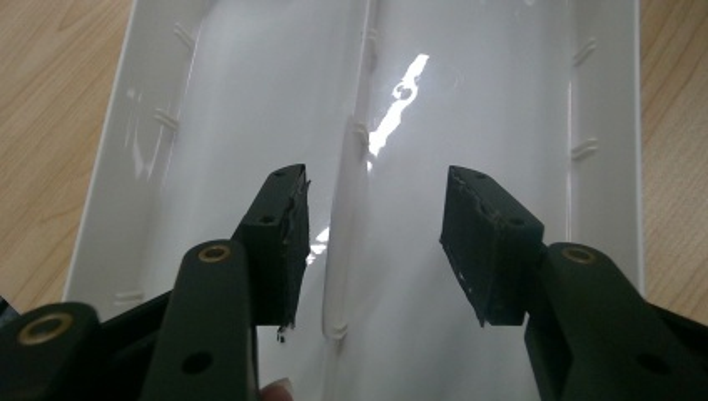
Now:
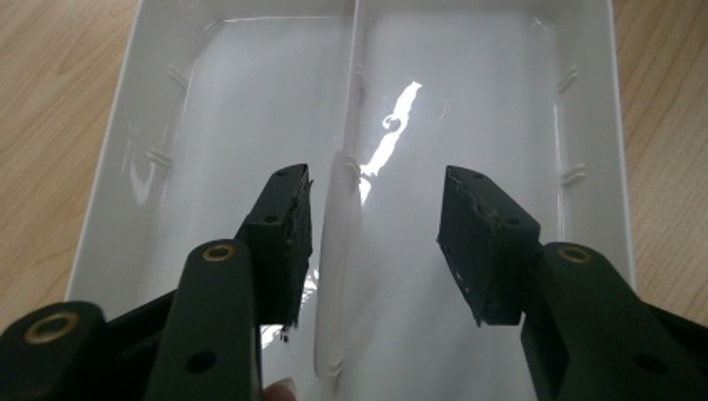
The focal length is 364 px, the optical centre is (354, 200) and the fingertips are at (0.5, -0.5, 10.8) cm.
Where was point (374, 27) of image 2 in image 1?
out of view
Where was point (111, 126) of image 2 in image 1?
[114, 95]
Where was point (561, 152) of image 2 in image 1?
[573, 127]
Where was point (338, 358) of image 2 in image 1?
[342, 322]
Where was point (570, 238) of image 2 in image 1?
[577, 219]
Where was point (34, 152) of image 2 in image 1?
[35, 111]
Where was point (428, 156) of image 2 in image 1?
[437, 128]
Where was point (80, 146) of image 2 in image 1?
[83, 105]
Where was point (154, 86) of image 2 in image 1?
[161, 44]
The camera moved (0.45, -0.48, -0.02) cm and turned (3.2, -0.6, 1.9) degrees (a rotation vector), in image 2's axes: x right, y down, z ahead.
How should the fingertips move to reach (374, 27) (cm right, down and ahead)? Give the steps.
Same point in image 1: out of view, so can't triangulate
Estimated depth ~ 16.2 cm
Right of the camera = (x - centre x) * depth / focal length = (374 - 354) * 16.2 / 364 = 0.9 cm
Down from the camera = (y - centre y) * depth / focal length = (27 - 200) * 16.2 / 364 = -7.7 cm
Offset = (right, down, depth) - fingertips = (0.9, -7.7, 16.2) - (0.5, -0.5, 10.8) = (0.4, -7.2, 5.4) cm
Would the fingertips close on that exact spot? no
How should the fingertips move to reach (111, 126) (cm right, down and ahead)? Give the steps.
Same point in image 1: (114, 95)
Lens distortion: small
Without the rotation = (114, 95) rotated by (-3.2, 0.6, -1.9) degrees = (120, 125)
Disparity in x = 120 - 111 = 9 px, too small to triangulate
Estimated depth ~ 13.3 cm
Right of the camera ~ -9.0 cm
Down from the camera ~ -2.8 cm
Offset = (right, down, depth) - fingertips = (-9.0, -2.8, 13.3) - (0.5, -0.5, 10.8) = (-9.5, -2.3, 2.5) cm
Would the fingertips close on that exact spot? no
